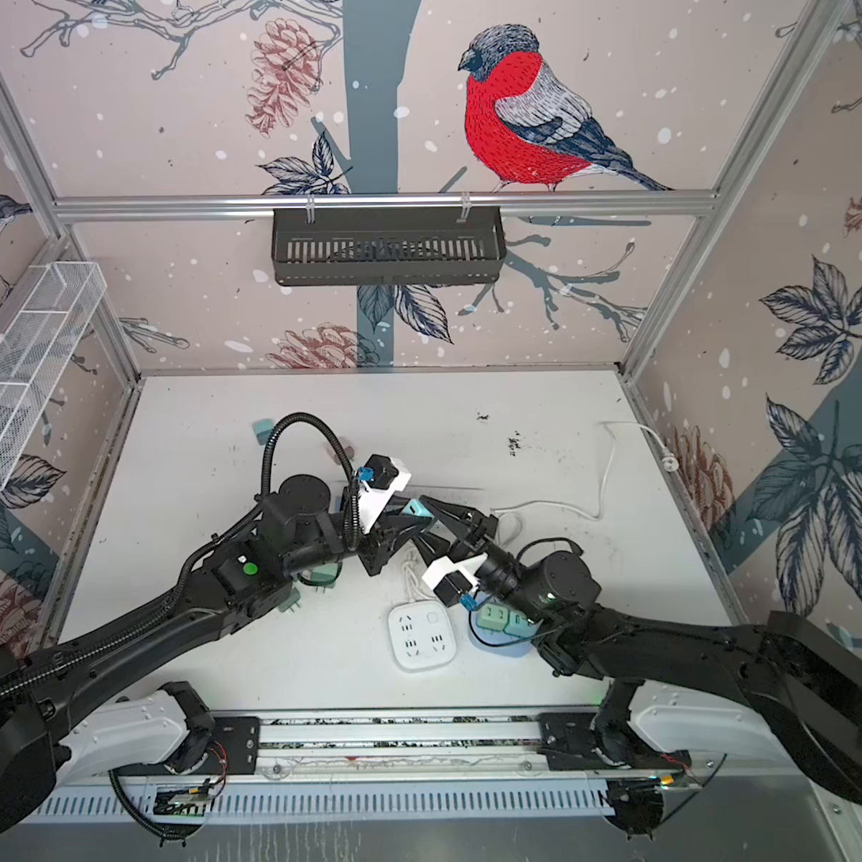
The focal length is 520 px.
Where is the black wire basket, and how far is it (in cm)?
(313, 246), 95.5 cm
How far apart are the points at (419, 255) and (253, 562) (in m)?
0.744
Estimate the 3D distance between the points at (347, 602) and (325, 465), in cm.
28.8
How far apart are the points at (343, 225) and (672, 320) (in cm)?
73.4
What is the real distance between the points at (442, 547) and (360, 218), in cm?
59.2
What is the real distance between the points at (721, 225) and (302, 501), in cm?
94.0
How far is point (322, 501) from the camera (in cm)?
55.9
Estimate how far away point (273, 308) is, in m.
1.153
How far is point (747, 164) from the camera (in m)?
0.871
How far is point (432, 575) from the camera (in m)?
0.598
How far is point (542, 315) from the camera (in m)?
1.173
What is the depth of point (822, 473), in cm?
73.1
